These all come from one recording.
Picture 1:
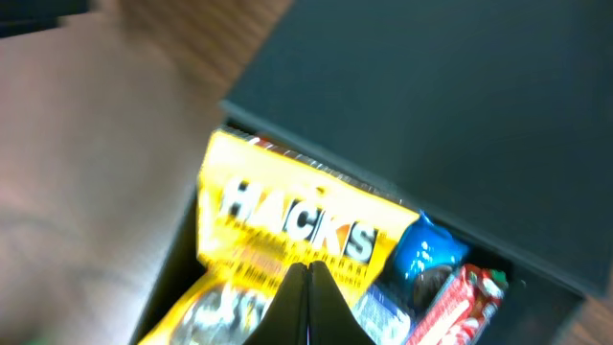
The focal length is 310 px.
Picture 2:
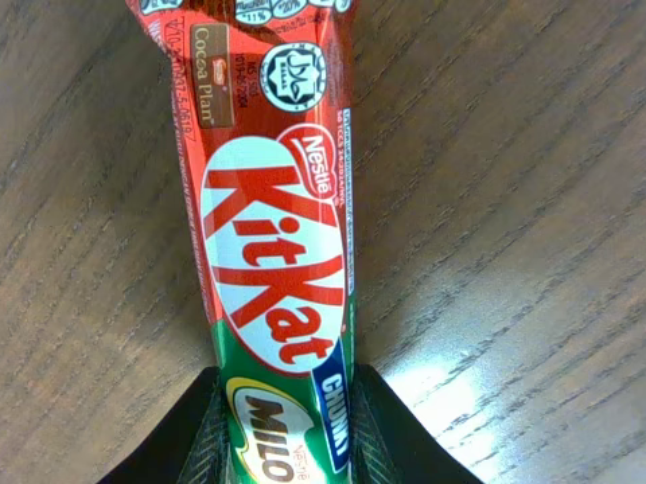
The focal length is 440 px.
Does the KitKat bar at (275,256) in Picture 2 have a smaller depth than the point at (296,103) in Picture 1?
Yes
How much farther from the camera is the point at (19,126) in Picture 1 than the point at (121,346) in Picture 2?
18.6cm
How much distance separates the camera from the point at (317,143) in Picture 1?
Around 14.8cm
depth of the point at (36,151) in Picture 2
Around 8.3cm
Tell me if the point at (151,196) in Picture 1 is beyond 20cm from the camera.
Yes
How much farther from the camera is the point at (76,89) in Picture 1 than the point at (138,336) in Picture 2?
17.2cm
